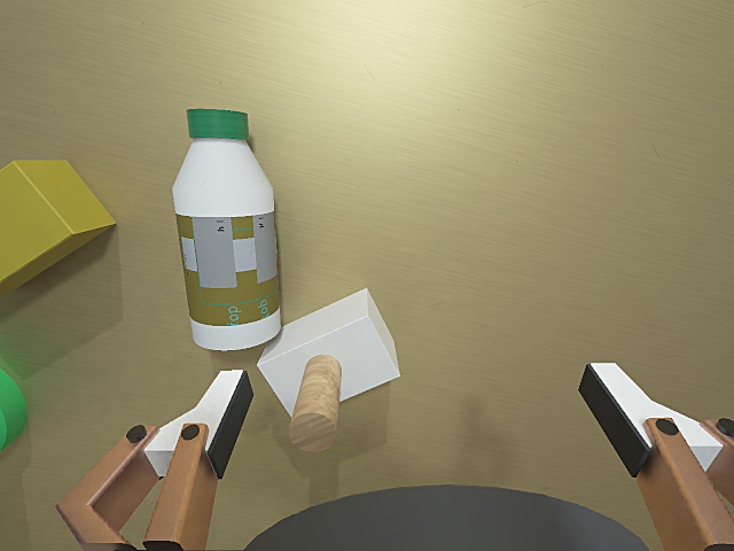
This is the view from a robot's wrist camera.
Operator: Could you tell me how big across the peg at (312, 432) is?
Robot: 0.022 m
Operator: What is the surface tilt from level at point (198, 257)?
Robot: 18 deg
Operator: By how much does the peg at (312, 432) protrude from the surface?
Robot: 0.051 m
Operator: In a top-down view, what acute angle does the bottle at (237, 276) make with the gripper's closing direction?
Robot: 86 deg
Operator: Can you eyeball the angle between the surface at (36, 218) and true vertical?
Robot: 90 deg
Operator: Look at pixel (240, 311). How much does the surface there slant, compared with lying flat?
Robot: 24 deg
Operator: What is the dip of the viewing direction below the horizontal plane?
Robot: 72 deg
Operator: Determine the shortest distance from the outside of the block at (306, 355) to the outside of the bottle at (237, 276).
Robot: 0.007 m
